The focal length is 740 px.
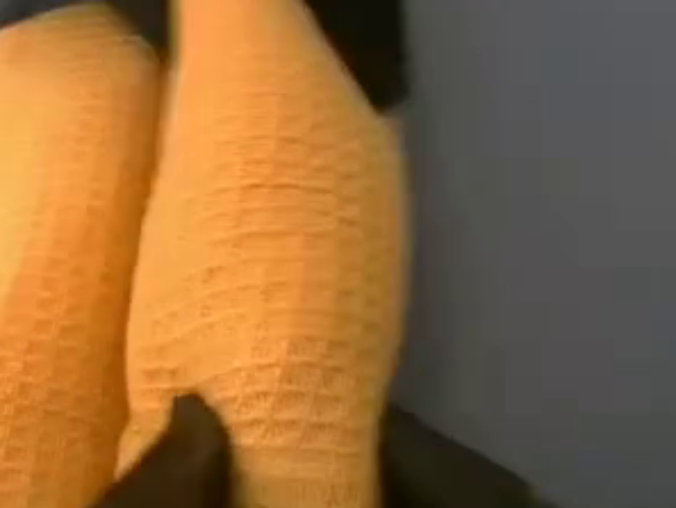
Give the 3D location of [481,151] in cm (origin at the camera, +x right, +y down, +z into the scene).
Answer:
(2.4, -1.7, 13.3)

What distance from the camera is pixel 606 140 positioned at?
5.08 inches

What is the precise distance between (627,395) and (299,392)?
0.05 metres

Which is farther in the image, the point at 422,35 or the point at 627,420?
the point at 422,35

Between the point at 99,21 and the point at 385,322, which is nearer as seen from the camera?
the point at 385,322

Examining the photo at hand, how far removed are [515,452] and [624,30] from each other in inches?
2.97

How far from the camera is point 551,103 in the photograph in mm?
134

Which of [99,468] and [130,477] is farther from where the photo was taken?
[99,468]

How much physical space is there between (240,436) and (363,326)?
0.079 feet

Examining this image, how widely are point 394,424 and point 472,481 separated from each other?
0.02 m

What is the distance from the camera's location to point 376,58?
136 millimetres

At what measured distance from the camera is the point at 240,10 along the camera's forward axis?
0.423 ft

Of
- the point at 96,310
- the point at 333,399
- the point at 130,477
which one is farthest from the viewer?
the point at 96,310

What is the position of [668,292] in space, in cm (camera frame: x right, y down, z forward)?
(4.7, 0.6, 11.6)

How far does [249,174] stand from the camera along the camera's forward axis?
113 millimetres

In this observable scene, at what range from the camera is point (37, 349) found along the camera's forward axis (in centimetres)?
12.7

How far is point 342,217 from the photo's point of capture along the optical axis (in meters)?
0.11

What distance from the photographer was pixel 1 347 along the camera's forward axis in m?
0.13

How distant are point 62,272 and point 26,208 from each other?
0.65 inches

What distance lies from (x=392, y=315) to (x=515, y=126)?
43 millimetres

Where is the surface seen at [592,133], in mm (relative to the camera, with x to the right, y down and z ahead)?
(41, -19, 130)

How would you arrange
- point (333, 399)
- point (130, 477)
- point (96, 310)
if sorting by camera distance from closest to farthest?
point (130, 477), point (333, 399), point (96, 310)

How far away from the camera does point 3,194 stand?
0.14 m
